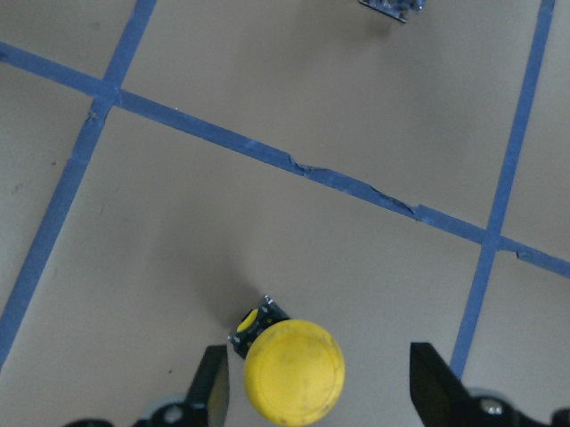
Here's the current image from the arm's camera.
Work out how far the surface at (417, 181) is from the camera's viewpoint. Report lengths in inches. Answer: 9.8
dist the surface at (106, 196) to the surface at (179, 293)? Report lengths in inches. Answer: 2.5
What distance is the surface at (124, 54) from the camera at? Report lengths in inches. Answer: 8.9
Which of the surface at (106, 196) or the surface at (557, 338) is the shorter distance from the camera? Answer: surface at (106, 196)
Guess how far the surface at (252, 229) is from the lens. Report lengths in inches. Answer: 9.0
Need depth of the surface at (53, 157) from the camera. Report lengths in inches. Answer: 8.5
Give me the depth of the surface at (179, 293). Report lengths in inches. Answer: 8.7
